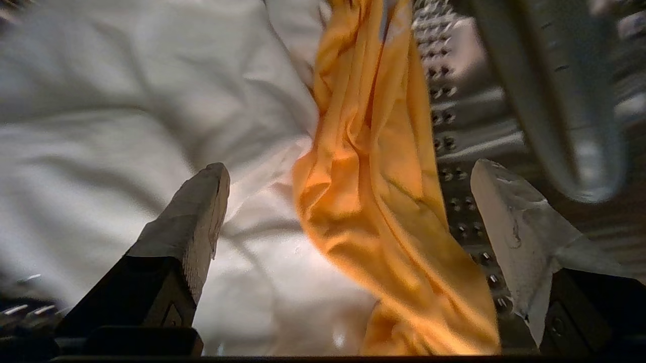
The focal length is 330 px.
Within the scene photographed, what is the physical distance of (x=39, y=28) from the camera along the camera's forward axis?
0.683ft

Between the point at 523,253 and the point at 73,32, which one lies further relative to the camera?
the point at 73,32

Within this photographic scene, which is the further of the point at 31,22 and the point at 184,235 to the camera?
the point at 31,22

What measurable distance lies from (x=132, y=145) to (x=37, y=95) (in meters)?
0.066

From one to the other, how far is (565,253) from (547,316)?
1.6cm

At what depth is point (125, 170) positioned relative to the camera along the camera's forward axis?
0.676 ft

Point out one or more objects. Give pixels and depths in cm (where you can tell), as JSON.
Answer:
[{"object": "white sheet-like cloth", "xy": [126, 126], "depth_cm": 20.9}, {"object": "drum paddle", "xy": [555, 100]}]

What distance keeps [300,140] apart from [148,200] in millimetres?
102

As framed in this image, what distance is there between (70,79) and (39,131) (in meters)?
0.038

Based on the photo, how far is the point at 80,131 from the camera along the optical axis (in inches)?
8.12

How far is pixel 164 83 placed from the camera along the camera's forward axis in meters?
0.217

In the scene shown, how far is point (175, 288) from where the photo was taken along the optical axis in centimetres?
7.6

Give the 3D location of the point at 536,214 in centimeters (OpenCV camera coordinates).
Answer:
(5.7, 0.8, 8.7)

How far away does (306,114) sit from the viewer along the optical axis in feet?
0.715

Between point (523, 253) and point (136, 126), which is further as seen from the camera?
point (136, 126)

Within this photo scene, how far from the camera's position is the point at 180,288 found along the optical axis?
0.079 metres

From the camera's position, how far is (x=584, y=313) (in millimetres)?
68

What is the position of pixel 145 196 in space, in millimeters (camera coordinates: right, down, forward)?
(-112, 9, 204)
